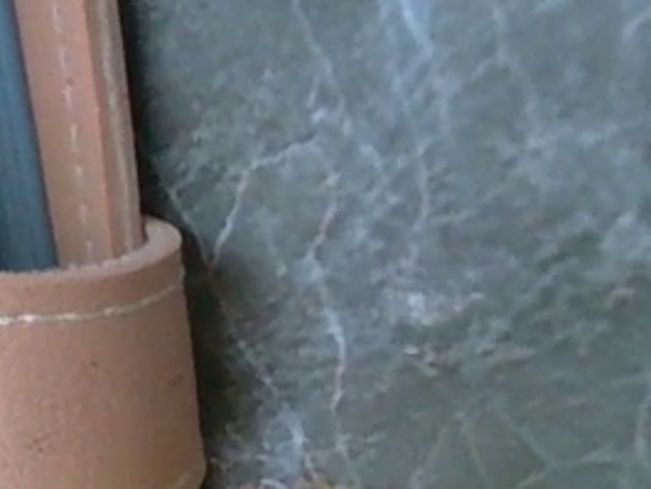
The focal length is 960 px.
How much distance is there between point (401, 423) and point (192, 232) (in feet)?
0.072

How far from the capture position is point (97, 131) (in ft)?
0.228

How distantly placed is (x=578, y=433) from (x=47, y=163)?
0.139ft

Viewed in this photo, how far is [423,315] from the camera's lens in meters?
0.066

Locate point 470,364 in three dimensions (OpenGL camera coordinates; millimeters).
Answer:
(10, -8, -65)

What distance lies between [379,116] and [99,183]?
22mm

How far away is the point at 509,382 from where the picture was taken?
2.52 inches

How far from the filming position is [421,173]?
63 mm

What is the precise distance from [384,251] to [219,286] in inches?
0.64

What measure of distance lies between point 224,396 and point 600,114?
4.0 cm

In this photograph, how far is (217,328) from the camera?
0.255 ft

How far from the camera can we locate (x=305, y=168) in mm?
68

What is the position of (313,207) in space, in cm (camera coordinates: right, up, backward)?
(-0.1, 0.2, -6.8)

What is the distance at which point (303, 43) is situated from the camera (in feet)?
0.211

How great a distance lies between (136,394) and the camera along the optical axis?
0.229 ft

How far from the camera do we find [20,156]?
72mm

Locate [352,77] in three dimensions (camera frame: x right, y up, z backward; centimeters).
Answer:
(0.2, 1.1, -6.3)

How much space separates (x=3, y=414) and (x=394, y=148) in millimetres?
33
